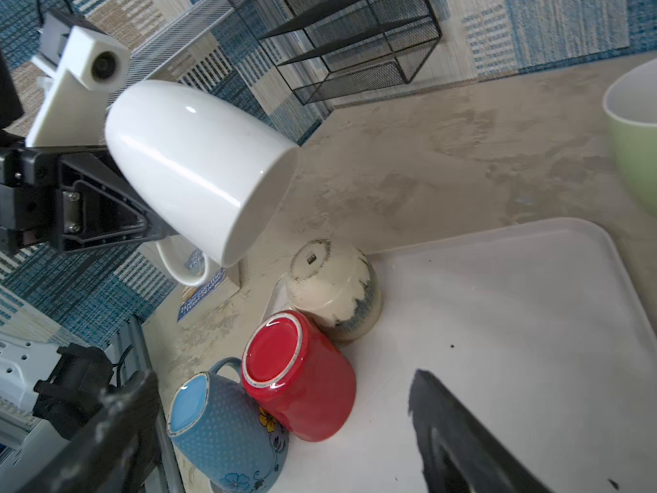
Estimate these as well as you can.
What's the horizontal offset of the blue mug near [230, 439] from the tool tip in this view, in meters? Left: 0.046 meters
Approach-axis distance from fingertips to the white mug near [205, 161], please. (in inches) 3.7 inches
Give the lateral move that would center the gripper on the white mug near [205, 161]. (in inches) Left: 1.5 inches
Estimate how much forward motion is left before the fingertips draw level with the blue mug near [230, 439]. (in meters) 0.109 meters
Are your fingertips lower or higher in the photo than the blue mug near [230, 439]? Higher
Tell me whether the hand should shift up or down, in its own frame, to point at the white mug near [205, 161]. Up
